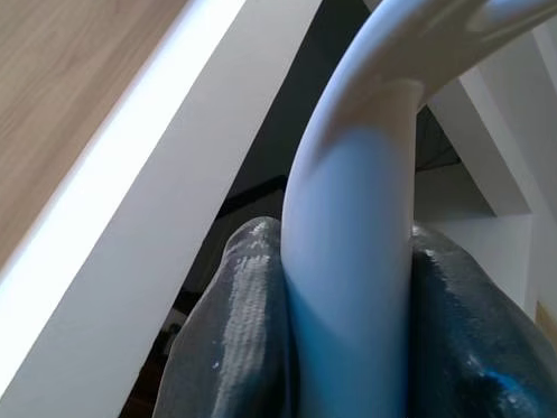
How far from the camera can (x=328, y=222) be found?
6.8 centimetres

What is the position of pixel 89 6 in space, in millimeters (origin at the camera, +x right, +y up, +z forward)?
(-381, 408, 908)

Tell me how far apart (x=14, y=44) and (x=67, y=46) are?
9.3 centimetres

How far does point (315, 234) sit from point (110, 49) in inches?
38.10

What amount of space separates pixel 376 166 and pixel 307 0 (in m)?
0.898

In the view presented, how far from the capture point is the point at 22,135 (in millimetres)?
820

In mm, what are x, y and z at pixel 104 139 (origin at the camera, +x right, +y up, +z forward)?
(-324, 130, 836)

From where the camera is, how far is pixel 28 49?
0.840 m

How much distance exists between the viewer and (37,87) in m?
0.836

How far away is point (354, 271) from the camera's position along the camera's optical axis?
68mm

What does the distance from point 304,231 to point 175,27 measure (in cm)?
99.2

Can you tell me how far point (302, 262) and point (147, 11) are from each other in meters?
1.048

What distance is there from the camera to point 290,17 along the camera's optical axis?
85.6 centimetres

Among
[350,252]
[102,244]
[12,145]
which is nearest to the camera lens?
[350,252]

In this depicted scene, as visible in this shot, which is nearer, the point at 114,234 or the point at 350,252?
the point at 350,252

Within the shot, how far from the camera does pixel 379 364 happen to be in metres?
0.070

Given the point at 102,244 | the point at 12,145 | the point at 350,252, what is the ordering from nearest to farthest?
the point at 350,252, the point at 102,244, the point at 12,145

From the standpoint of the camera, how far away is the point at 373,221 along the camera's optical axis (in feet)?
0.224

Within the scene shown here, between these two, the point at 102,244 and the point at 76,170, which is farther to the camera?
the point at 76,170

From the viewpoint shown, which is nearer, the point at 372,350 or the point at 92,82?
the point at 372,350

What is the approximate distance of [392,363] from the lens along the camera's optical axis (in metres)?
0.071

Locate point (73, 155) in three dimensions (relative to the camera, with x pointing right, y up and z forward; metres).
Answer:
(-0.402, 0.106, 0.876)
